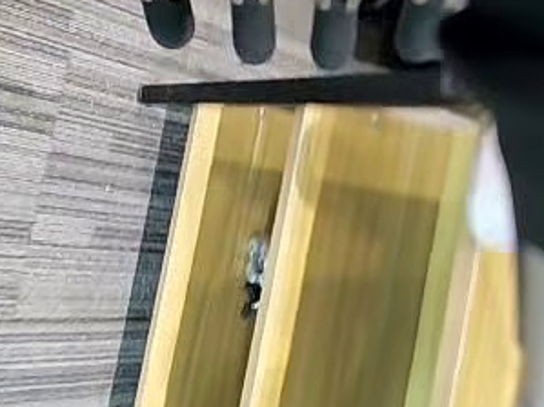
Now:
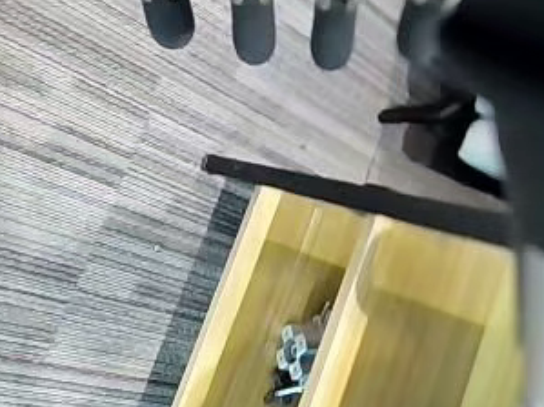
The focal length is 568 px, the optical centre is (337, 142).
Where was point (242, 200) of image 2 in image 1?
[183, 125]
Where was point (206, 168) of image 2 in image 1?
[143, 100]
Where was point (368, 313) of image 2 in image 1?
[314, 205]
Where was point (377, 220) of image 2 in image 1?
[307, 109]
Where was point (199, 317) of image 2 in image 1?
[162, 248]
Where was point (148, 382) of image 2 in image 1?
[127, 320]
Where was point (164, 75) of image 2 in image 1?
[77, 8]
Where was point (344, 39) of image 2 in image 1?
on the gripper
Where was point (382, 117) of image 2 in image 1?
hidden
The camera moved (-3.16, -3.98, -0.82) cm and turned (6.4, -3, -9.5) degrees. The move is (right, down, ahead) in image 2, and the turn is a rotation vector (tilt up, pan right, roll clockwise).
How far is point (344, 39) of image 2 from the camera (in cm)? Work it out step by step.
Same point in image 1: it moves with the camera, so can't triangulate
Depth ≈ 17.1 cm
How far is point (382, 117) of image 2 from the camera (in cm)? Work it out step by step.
Same point in image 1: hidden, so can't triangulate
Depth ≈ 92.7 cm
